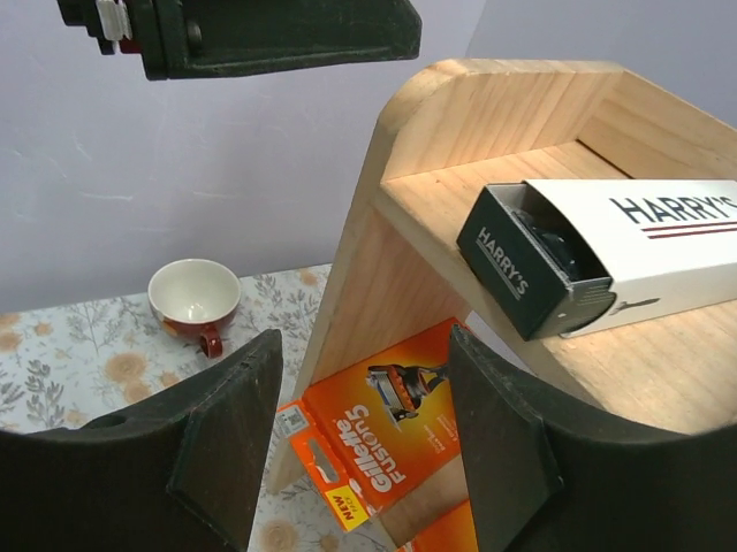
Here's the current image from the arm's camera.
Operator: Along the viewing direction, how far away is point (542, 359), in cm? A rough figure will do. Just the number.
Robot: 17
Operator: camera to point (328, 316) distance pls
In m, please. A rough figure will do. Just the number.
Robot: 0.29
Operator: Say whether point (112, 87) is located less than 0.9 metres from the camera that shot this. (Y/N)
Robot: Y
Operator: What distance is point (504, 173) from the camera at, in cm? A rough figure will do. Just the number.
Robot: 26
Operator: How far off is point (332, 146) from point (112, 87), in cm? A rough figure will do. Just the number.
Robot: 28
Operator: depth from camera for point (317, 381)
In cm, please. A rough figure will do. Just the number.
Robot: 35
